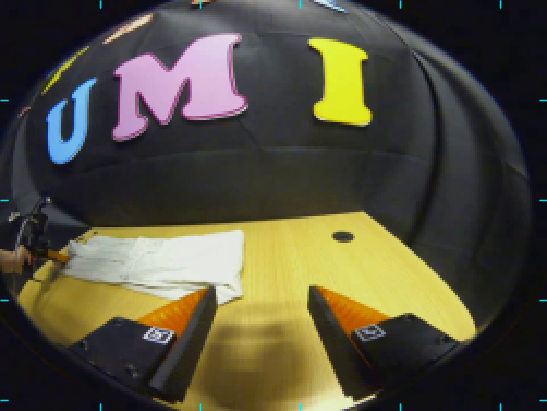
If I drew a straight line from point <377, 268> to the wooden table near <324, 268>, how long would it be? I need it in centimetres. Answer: 11.0
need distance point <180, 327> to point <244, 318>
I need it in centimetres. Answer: 17.9
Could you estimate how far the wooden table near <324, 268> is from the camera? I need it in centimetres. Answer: 32.0
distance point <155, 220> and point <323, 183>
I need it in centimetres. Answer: 52.2
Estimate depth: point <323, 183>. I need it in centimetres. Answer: 48.4
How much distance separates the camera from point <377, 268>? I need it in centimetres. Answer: 29.7
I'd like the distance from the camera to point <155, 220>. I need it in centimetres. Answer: 48.9
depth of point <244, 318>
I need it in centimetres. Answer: 21.5
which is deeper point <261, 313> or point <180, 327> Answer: point <261, 313>
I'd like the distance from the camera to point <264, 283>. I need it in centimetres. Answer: 29.2
